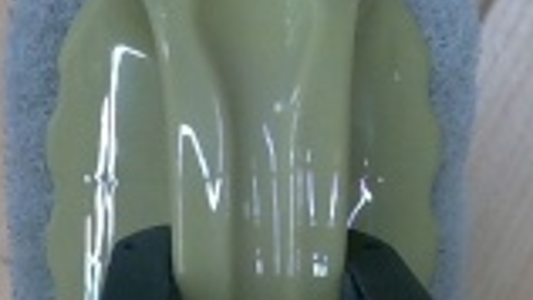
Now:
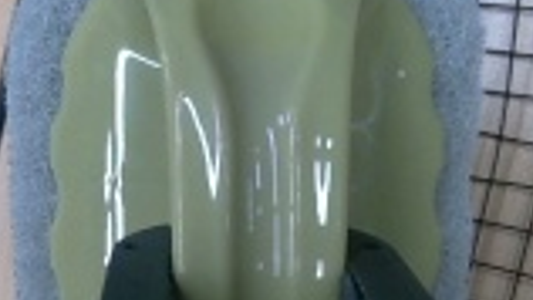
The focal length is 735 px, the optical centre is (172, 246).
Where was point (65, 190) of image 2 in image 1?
moved
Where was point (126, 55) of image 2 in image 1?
moved
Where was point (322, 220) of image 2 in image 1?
moved
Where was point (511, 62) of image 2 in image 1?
out of view
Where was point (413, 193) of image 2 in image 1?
moved
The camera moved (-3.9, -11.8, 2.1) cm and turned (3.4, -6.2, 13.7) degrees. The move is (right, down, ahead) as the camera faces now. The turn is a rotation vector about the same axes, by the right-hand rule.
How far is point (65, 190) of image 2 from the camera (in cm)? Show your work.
In image 1: it moved, so can't triangulate
Estimated depth: about 10.3 cm
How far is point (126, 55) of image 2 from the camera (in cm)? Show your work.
In image 1: it moved, so can't triangulate
Estimated depth: about 9.3 cm
